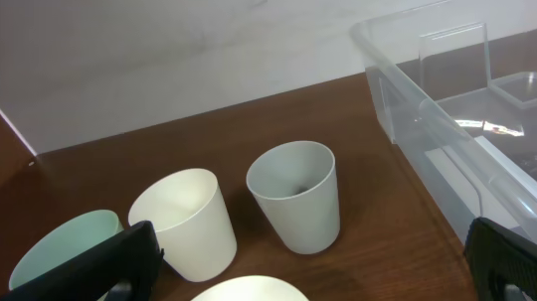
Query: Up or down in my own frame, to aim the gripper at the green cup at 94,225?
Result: down
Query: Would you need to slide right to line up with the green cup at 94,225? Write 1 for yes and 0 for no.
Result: 0
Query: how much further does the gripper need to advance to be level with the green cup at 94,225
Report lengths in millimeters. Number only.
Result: 145
